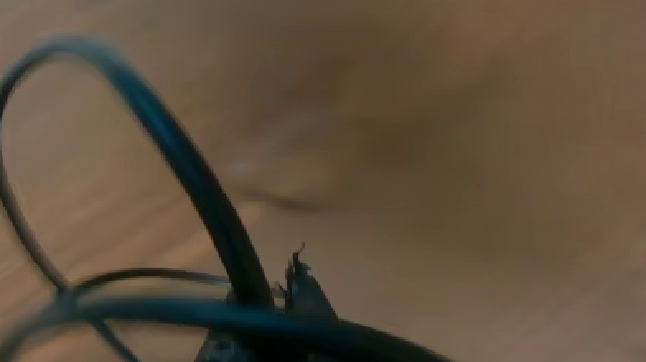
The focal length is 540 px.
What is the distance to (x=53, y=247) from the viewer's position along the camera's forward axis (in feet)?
1.268

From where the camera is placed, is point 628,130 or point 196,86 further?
point 196,86

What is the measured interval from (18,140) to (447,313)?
35.5cm

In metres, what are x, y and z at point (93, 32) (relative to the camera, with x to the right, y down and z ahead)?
(-0.201, -0.130, 0.438)

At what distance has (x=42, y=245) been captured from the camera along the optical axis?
38.9 centimetres

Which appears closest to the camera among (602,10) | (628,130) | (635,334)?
(635,334)

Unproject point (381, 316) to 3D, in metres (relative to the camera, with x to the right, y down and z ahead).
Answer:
(0.034, 0.081, 0.337)

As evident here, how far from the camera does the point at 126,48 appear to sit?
0.427 m

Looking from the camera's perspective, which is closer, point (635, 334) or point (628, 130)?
point (635, 334)

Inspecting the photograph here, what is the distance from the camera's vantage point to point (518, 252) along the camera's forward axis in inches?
13.17

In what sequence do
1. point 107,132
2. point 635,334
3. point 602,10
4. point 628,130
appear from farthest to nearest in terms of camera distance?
point 107,132 > point 602,10 > point 628,130 > point 635,334

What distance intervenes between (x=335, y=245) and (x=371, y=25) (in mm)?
164

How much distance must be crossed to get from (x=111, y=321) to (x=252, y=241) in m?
0.114

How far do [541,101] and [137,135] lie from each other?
28.7 centimetres

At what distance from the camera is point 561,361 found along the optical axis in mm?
316

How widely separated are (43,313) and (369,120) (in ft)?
0.888

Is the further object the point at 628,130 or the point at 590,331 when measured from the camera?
the point at 628,130

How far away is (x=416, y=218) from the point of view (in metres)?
0.350

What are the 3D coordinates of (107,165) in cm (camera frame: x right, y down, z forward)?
(-16.7, -1.2, 39.8)

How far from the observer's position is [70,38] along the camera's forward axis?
44.1 centimetres

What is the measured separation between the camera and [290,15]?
0.408 m

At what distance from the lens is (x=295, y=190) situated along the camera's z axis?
1.207 ft

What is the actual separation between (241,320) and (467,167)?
29.0cm
